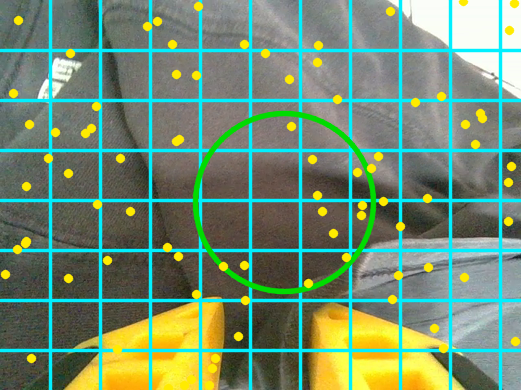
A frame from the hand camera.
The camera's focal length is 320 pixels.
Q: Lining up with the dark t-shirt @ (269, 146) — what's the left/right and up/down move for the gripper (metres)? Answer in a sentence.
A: The planar move that aligns the end effector with the dark t-shirt @ (269, 146) is 0.002m to the right and 0.031m up.
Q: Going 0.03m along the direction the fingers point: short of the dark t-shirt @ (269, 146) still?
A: yes
